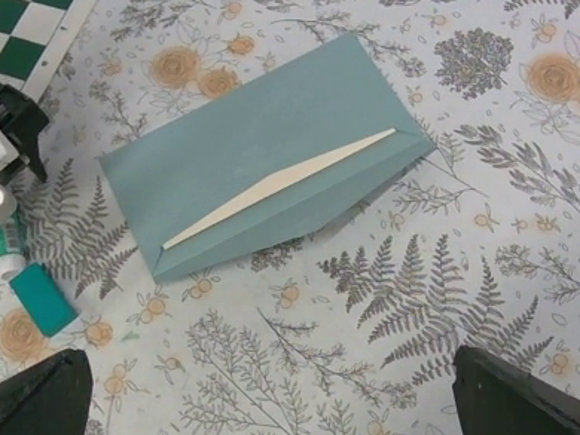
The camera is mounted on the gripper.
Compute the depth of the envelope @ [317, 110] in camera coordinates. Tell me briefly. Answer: The envelope @ [317, 110] appears at a camera distance of 48.3 centimeters.
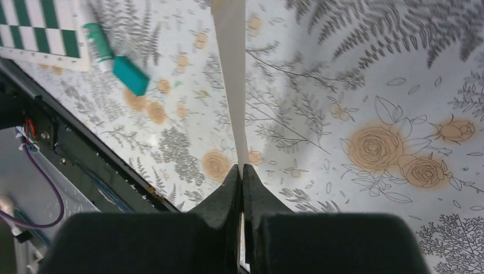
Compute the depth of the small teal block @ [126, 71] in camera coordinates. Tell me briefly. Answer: The small teal block @ [126, 71] appears at a camera distance of 30.3 centimeters.
